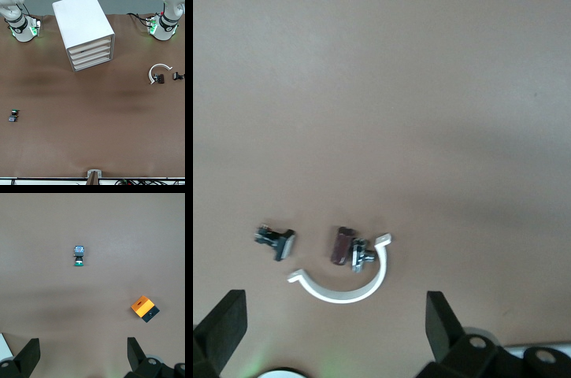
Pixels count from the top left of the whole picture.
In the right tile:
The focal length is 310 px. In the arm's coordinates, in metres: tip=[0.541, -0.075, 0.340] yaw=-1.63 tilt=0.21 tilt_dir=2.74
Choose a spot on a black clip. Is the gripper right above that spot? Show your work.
Black clip: at (275, 241)
Spot straight below the gripper: (364, 170)
Error right in the image ≈ -0.155 m
Error up in the image ≈ -0.122 m
Image right, in the arm's axes = (cos(yaw), sin(yaw)) = (cos(-1.63), sin(-1.63)) = (-0.059, -0.998)
Image up, in the arm's axes = (-sin(yaw), cos(yaw)) = (0.998, -0.059)
Move = error right × image right + error up × image up = -0.155 × (-0.059, -0.998) + (-0.122) × (0.998, -0.059) = (-0.113, 0.162) m
Goal = tip + move = (0.541, -0.075) + (-0.113, 0.162) = (0.428, 0.087) m
Distance to move = √((-0.113)² + 0.162²) = 0.198 m
Lined up (within 0.02 m)? 0.198 ≥ 0.02, so no
